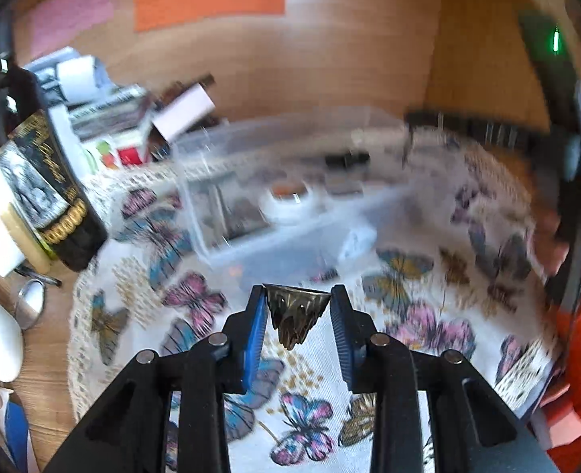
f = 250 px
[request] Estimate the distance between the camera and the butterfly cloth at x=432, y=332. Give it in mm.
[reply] Roughly 161 mm
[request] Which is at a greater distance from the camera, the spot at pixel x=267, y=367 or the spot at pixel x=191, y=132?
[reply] The spot at pixel x=191, y=132
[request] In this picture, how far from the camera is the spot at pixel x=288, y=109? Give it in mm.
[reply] Roughly 361 mm
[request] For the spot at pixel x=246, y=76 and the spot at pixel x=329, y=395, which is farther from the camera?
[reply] The spot at pixel x=246, y=76
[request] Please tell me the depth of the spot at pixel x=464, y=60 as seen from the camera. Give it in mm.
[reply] Roughly 276 mm
